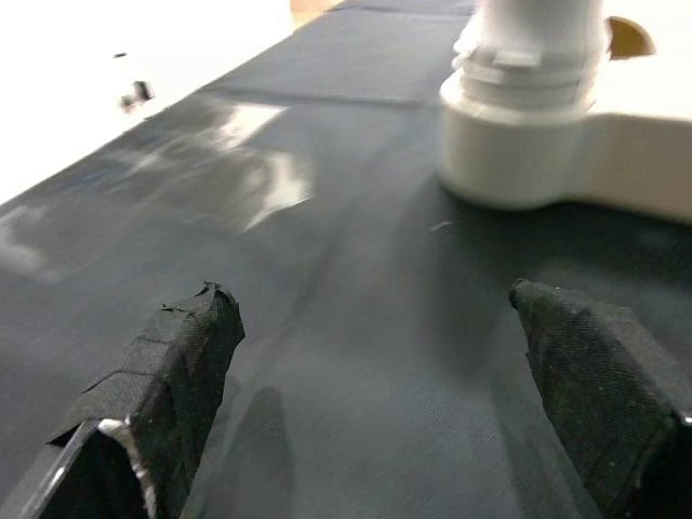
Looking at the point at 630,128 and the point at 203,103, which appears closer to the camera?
the point at 630,128

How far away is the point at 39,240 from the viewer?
0.589ft

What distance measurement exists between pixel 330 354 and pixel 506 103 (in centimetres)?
10.6

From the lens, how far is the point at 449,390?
117 mm

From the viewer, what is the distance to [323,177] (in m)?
0.206

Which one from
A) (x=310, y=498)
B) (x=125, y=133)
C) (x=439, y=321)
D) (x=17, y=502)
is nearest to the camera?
(x=17, y=502)

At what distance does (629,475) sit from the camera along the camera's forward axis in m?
0.066

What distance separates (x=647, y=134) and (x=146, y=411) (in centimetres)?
17.8

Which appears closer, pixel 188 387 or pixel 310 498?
pixel 188 387

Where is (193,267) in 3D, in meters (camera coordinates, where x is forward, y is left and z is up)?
(0.162, 0.058, -0.003)

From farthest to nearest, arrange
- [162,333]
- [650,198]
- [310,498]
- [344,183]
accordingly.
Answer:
1. [344,183]
2. [650,198]
3. [310,498]
4. [162,333]

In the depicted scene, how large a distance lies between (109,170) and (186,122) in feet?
0.190

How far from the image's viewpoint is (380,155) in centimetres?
22.1

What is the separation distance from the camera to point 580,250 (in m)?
0.159

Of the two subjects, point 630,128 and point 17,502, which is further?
point 630,128

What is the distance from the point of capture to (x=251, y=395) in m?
0.120

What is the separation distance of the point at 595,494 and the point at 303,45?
0.368m

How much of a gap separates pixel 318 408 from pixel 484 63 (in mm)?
125

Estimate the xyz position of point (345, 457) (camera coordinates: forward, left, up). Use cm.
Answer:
(10.6, 0.1, -4.8)

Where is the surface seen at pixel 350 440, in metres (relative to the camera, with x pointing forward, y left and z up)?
(0.109, 0.000, -0.045)

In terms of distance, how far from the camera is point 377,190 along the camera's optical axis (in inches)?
7.71

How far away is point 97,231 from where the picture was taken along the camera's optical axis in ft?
0.597

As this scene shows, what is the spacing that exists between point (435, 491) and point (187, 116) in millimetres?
247
